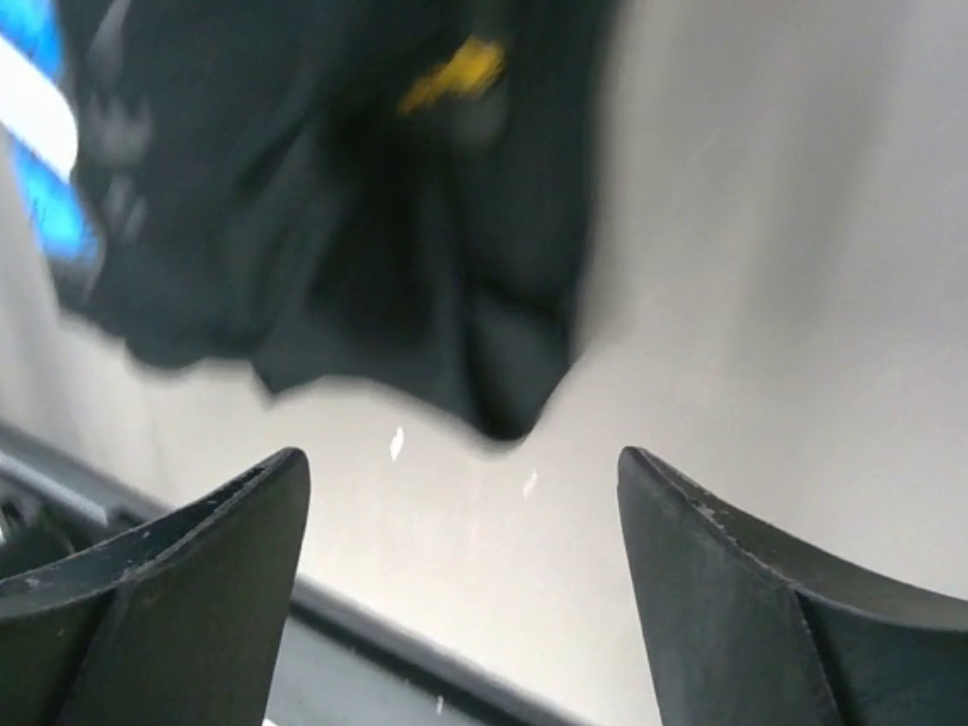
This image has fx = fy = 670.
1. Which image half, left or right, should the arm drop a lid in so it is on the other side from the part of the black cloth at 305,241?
Right.
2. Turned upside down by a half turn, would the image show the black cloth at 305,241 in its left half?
No.
